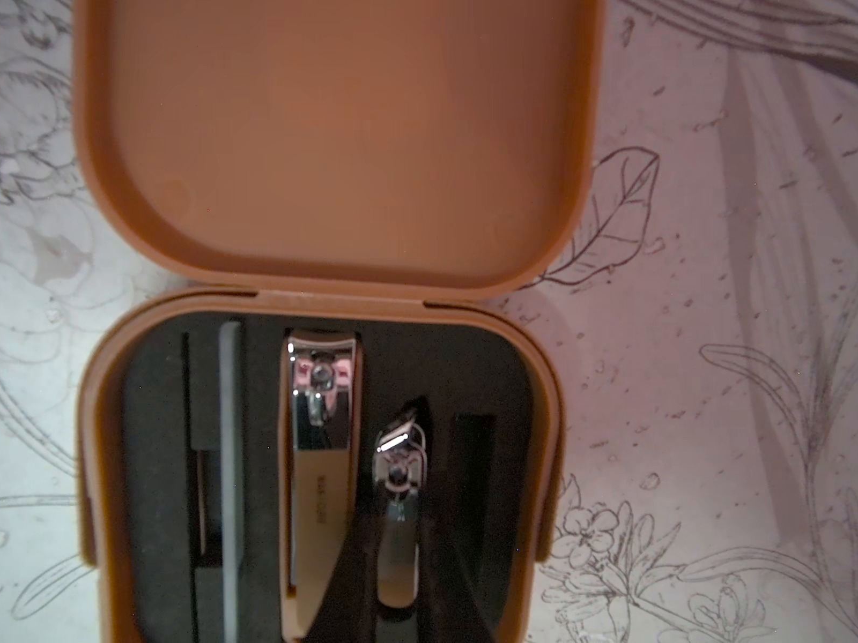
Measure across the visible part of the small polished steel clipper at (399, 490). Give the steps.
True size ≈ 4.6 cm
Edges: (399, 416), (399, 608)
Apparent size = 608 - 416 = 192 px
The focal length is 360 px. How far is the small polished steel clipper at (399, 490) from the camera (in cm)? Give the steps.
Depth = focal length · true size / apparent size = 360 · 4.6 / 192 = 8.6 cm
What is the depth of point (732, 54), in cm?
9.6
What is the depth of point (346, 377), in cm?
8.2
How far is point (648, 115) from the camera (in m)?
0.096
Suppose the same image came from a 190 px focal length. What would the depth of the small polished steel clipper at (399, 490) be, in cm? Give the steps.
Depth = focal length · true size / apparent size = 190 · 4.6 / 192 = 4.6 cm
